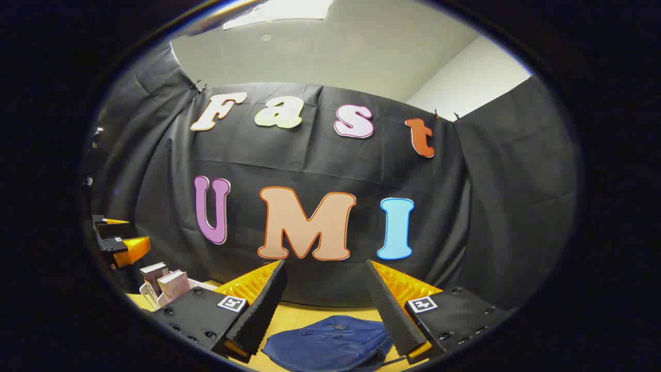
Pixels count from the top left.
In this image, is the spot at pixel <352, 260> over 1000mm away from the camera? no
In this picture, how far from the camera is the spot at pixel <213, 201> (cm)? 58.9cm
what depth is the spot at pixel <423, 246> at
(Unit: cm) 65.3cm
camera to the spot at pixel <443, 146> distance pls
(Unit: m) 0.784m
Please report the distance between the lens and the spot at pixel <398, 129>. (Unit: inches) 31.4in
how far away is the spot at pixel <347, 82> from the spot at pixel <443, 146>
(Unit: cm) 189.8cm
